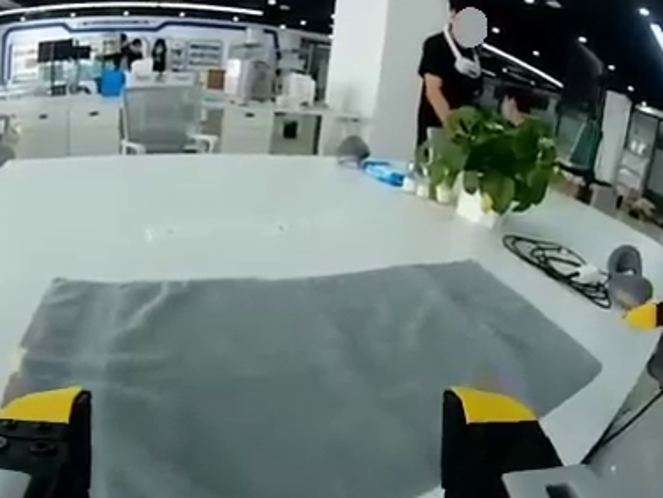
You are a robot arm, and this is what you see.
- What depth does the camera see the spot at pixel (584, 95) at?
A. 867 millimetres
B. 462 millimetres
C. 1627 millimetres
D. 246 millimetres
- C
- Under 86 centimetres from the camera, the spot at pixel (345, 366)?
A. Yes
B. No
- A
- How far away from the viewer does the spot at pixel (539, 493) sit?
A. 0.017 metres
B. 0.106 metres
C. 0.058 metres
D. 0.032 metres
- C
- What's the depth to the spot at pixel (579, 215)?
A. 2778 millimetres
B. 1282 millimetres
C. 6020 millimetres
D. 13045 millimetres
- B
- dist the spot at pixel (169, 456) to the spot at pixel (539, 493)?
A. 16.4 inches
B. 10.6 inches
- B
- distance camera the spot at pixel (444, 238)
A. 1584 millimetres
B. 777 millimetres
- B
